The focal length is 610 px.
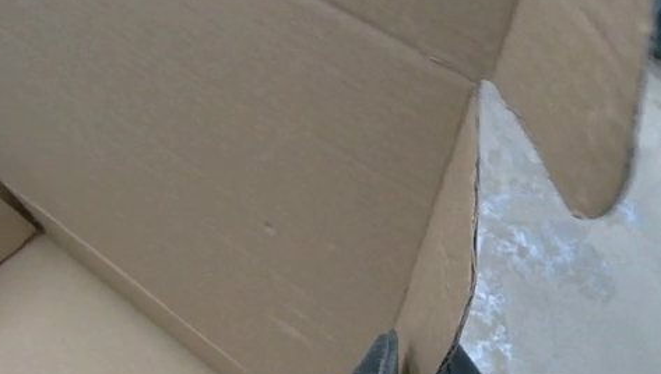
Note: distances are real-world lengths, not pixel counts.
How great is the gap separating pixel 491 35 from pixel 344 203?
7.3cm

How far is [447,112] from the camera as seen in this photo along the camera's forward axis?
5.34 inches

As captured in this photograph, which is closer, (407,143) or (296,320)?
(407,143)

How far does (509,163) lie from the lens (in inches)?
15.39

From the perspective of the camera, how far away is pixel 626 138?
0.077 metres

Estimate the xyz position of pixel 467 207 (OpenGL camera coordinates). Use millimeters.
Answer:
(27, -4, -119)

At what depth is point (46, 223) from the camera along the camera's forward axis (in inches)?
15.00

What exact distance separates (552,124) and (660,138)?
34.4cm

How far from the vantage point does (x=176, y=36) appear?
0.630ft

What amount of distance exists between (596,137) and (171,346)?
1.014 ft

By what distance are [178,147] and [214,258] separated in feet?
0.170

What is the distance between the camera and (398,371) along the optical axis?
10.9 centimetres

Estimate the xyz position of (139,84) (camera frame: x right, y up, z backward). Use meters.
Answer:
(-0.064, 0.035, -0.221)

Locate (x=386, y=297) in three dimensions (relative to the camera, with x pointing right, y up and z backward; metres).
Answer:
(0.017, -0.034, -0.185)

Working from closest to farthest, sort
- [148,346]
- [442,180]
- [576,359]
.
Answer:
[442,180], [576,359], [148,346]

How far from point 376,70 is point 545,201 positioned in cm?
26.1

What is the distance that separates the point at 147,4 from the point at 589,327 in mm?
270

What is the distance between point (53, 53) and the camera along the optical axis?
0.251 m

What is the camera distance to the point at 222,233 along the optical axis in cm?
23.7

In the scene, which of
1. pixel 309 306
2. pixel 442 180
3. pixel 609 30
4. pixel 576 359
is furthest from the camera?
pixel 576 359

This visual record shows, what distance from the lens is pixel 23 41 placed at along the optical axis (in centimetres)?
26.2

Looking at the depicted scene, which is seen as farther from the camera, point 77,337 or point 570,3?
point 77,337

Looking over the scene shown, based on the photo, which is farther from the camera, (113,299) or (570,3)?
(113,299)
